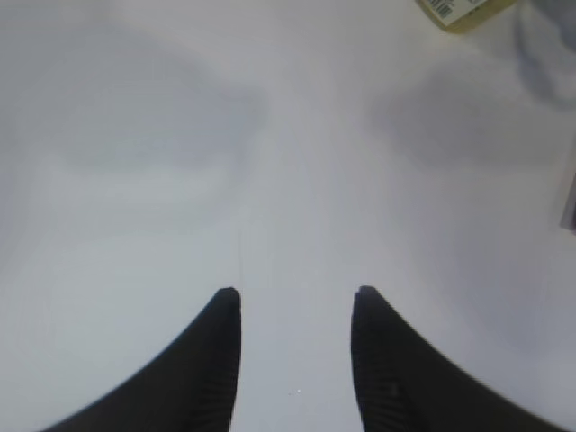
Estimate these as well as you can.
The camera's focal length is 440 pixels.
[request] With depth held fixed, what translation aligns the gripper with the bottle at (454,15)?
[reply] Roughly 8.5 cm right and 8.0 cm up.
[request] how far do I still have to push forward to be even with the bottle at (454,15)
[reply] Roughly 15.5 cm.
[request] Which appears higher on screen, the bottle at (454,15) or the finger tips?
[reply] The bottle at (454,15) is higher in the picture.
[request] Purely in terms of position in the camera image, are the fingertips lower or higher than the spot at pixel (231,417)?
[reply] The fingertips are higher in the camera image.
